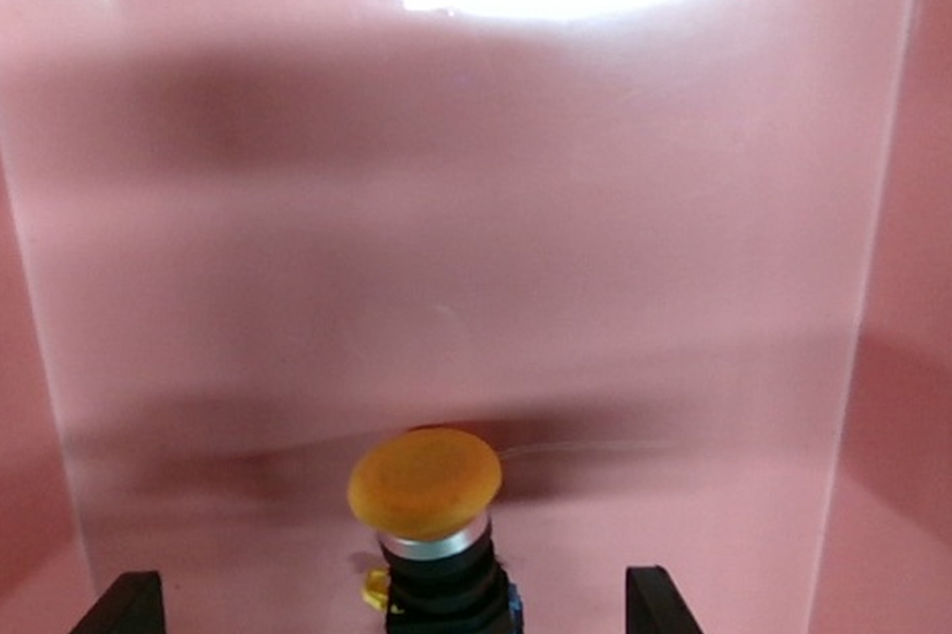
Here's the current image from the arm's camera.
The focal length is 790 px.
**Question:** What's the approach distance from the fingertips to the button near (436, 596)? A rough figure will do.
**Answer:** 3 cm

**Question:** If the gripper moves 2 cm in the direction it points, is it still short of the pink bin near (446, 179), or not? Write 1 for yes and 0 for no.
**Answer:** 1

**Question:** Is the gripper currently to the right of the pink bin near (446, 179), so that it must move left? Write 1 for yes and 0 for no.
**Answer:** 0

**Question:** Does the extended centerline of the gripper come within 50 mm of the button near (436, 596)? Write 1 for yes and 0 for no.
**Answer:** 1

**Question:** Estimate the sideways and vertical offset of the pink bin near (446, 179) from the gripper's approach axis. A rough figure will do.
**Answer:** 1 cm to the right, then 9 cm up

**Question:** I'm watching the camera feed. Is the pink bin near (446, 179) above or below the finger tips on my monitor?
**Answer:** above

